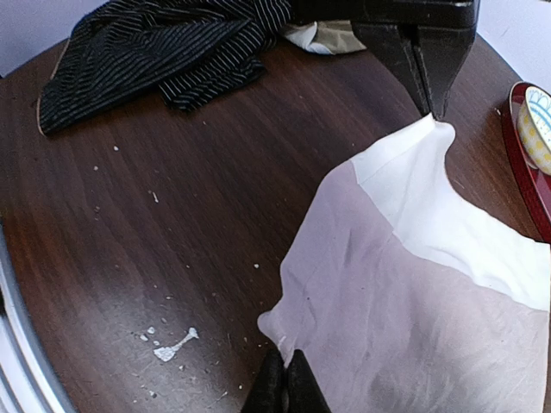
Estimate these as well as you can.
* **true distance point column 316, row 37 to the black striped cloth near column 155, row 43 (centimeters):** 15.5
* **true distance point column 425, row 365 to the whitish waistband near column 448, row 224 (centimeters):** 11.2
* **true distance point column 156, row 265 to point column 260, row 15 (centimeters):** 22.3
* **true distance point column 524, row 157 to point column 138, row 104 (centimeters):** 38.1
* **point column 425, row 365 camera range (centimeters):** 16.5
* **camera-to-whitish waistband near column 448, row 224 distance (centimeters):** 21.0
